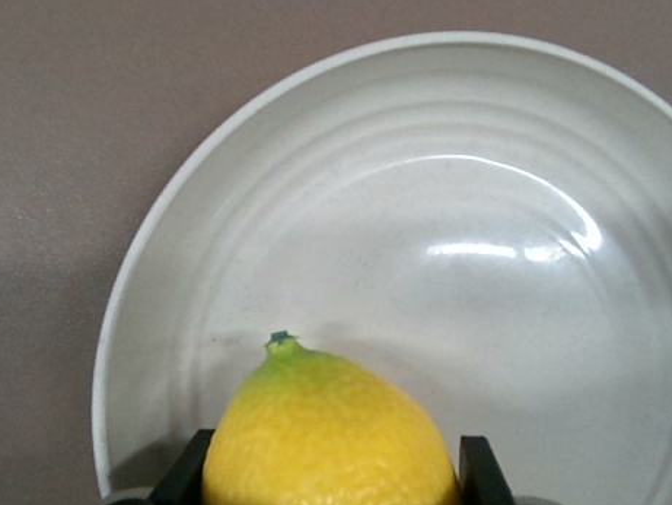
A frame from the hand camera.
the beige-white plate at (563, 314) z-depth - 17.1 cm
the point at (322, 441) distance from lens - 12.0 cm
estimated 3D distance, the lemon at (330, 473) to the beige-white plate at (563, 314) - 9.4 cm
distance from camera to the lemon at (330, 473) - 11.6 cm
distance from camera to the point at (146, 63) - 16.6 cm
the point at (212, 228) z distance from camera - 15.0 cm
